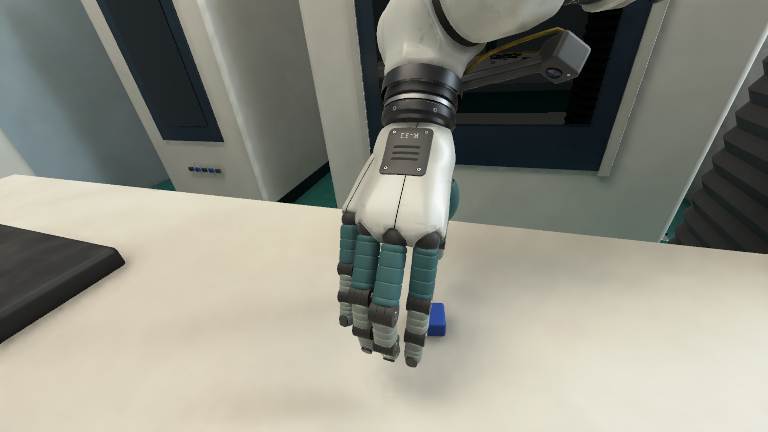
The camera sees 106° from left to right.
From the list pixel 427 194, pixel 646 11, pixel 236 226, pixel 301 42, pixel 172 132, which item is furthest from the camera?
pixel 301 42

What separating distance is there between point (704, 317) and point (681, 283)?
0.148 feet

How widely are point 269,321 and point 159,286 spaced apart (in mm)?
174

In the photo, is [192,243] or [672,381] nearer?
[672,381]

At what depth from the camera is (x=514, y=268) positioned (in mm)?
346

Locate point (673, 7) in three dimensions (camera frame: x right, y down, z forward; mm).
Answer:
(953, -687, 967)

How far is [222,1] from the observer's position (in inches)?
59.13

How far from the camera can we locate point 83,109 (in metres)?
2.231

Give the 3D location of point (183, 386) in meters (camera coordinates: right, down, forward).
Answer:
(-0.174, 0.148, 0.255)

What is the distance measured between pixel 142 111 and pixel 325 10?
1.447 m

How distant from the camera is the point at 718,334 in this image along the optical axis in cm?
25.7

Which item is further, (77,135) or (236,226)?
(77,135)

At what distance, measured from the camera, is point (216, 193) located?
208.2cm

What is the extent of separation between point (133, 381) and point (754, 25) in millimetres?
1724

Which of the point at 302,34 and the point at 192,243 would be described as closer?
the point at 192,243

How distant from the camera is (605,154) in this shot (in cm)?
122.8

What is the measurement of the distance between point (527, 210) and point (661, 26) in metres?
0.816

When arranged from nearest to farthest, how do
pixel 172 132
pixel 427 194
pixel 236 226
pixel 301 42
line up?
pixel 427 194 < pixel 236 226 < pixel 172 132 < pixel 301 42

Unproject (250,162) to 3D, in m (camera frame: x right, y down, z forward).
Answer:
(-0.831, -0.333, 1.827)

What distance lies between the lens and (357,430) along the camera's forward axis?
21.6cm

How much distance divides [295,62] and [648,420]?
240.0 centimetres

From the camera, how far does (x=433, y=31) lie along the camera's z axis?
20.6 centimetres

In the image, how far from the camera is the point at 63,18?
6.821 feet
